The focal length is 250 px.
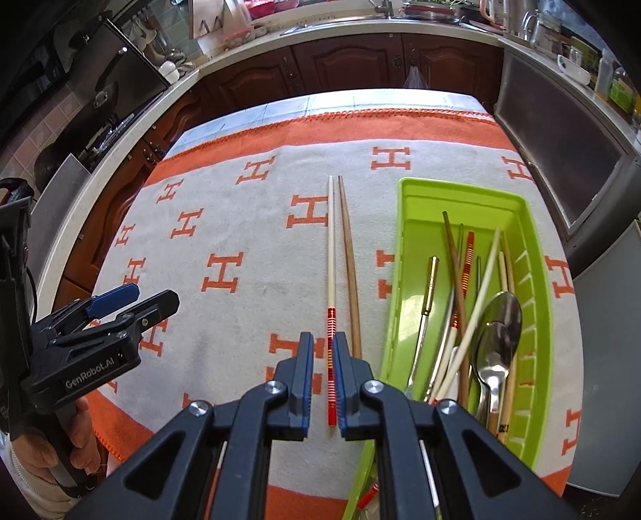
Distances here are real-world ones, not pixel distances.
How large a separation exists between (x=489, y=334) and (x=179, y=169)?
500 millimetres

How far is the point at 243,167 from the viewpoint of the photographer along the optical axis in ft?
1.01

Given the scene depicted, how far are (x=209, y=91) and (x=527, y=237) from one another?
103.0 cm

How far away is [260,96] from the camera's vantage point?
0.71 metres

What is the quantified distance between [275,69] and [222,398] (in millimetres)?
925

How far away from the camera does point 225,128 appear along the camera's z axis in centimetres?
40.1

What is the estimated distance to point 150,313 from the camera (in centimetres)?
13.1

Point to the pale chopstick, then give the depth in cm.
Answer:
[330,256], 21.1 cm

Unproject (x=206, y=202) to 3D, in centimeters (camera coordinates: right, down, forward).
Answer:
(-15.4, -9.8, 29.2)

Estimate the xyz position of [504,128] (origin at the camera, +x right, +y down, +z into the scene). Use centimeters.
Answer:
(63.9, -51.4, 55.5)

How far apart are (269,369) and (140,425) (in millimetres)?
183

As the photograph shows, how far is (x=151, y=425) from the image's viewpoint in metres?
0.17

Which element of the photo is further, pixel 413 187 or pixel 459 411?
pixel 413 187

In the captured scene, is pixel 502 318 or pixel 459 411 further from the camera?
pixel 502 318

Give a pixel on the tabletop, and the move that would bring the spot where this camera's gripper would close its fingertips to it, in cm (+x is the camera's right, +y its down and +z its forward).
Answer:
[248, 200], offset (-8.7, -12.6, 14.2)

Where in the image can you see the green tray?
(404, 256)

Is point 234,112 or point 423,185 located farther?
point 234,112

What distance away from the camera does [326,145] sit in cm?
28.8

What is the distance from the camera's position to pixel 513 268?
16.2 centimetres

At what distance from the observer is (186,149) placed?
406 millimetres
